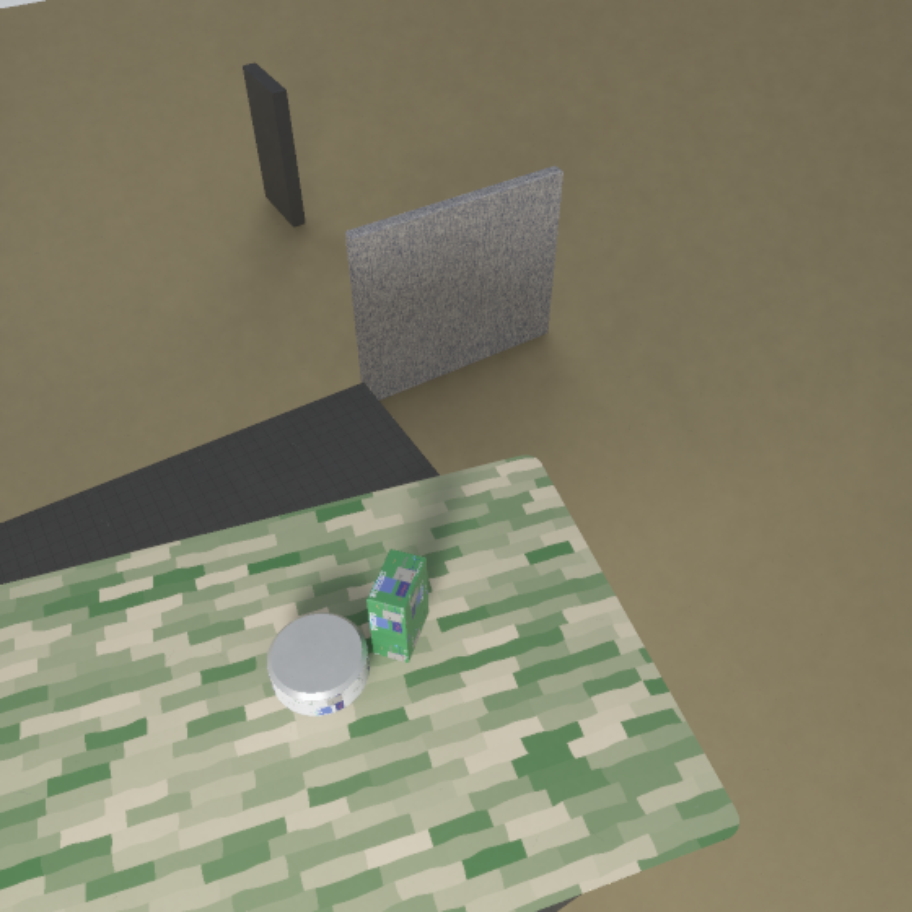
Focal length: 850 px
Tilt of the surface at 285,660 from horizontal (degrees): 0
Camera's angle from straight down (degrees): 44
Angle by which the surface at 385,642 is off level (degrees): 90
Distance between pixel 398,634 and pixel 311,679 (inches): 3.2
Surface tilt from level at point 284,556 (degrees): 0
